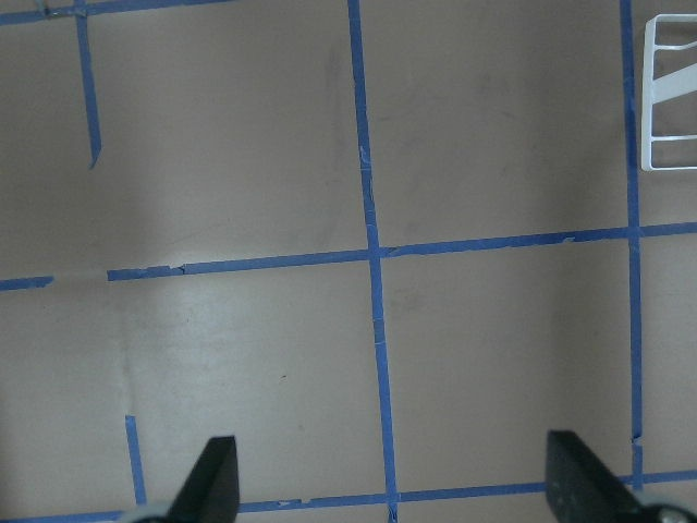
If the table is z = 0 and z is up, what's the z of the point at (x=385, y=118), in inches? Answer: It's 0.0 inches up.
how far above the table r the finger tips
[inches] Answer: I'd estimate 12.2 inches.
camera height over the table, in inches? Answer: It's 18.3 inches up.
